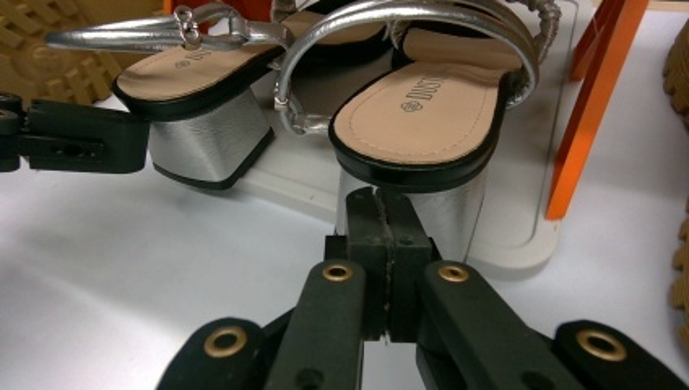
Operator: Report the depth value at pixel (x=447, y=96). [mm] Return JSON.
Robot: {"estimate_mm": 107}
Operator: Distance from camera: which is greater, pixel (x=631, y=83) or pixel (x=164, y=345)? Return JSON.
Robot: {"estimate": "pixel (x=631, y=83)"}
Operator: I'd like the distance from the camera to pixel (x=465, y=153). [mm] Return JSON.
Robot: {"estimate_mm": 87}
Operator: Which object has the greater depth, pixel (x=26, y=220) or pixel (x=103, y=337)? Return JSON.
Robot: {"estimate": "pixel (x=26, y=220)"}
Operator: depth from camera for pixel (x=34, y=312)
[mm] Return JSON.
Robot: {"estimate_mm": 165}
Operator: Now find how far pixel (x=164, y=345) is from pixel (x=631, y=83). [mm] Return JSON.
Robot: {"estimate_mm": 295}
